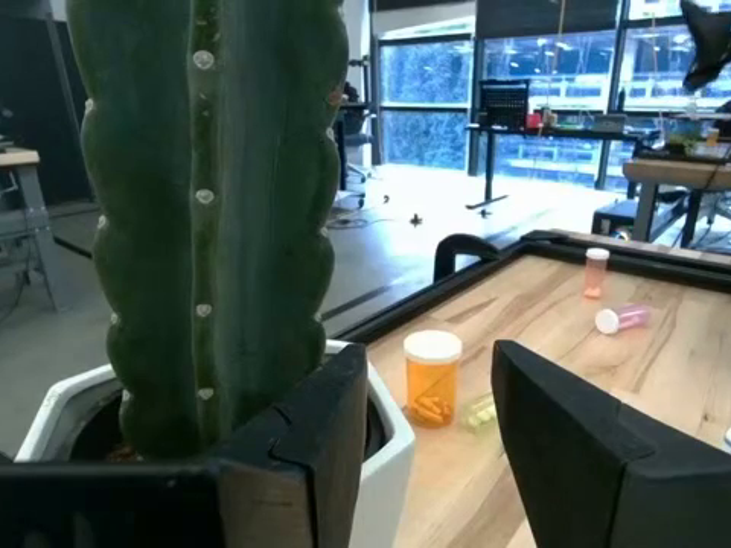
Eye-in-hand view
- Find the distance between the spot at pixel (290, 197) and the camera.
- approx. 14.4cm
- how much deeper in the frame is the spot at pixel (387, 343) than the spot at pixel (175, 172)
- approx. 38.8cm
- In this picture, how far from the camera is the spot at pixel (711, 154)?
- approx. 187.0cm
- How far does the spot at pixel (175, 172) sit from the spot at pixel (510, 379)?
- approx. 10.0cm
